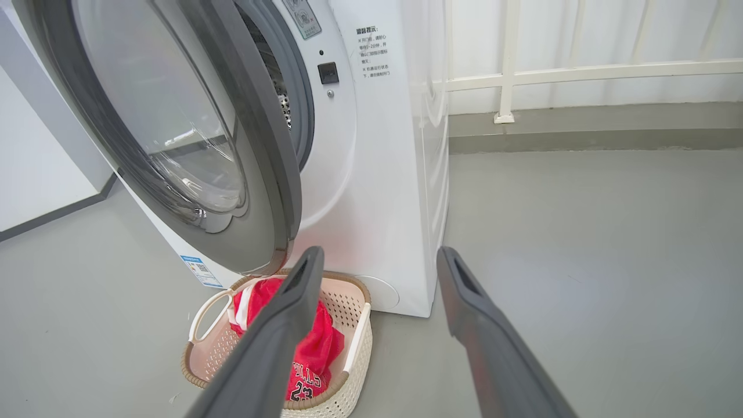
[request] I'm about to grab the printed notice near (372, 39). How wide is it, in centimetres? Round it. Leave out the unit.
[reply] 3
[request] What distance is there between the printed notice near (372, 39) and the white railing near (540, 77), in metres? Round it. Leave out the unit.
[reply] 1.14
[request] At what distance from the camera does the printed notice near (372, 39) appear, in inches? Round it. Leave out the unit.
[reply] 12
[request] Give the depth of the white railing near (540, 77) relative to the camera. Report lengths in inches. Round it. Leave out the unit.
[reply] 44
